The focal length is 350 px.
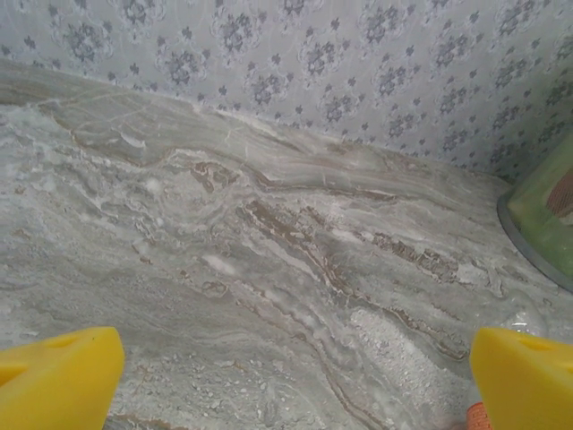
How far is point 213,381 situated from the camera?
10.19 inches

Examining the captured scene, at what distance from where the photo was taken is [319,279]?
35.4cm

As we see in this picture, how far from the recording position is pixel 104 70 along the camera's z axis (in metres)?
0.449

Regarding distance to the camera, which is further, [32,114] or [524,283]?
[524,283]

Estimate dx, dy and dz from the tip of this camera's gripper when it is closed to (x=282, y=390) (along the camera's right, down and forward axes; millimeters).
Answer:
(-8, 101, 179)

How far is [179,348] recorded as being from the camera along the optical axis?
0.265 m

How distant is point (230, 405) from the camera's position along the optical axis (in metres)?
0.253

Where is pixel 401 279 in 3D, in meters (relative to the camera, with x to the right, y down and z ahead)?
(0.124, 0.072, 0.394)

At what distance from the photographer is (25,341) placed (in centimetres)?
23.4

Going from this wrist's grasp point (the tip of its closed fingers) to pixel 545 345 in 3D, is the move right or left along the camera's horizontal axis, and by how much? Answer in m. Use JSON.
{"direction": "right", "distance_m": 0.055}

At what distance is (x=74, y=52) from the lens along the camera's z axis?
0.428 m

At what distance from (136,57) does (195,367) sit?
0.384 meters

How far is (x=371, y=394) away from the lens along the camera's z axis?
0.294 m

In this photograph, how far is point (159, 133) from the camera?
41.2 cm

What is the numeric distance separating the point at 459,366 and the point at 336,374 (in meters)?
0.138

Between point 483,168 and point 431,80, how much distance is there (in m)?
0.254

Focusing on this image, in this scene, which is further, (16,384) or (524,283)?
(524,283)

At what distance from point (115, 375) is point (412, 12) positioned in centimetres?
50.4

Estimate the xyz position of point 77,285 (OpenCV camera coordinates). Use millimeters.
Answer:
(-165, 54, 269)

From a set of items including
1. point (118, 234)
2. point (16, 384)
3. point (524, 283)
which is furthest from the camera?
point (524, 283)

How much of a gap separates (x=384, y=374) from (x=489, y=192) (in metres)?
0.436

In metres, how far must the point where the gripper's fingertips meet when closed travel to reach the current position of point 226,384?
0.197

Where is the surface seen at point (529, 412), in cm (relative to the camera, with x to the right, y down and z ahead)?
(4.9, 4.0, 7.1)

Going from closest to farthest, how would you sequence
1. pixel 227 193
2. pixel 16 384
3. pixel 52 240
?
pixel 16 384
pixel 52 240
pixel 227 193

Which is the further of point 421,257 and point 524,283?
point 524,283

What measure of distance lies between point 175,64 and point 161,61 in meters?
0.017

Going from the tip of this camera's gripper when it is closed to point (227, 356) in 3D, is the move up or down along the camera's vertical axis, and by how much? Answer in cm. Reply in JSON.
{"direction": "down", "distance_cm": 7.5}
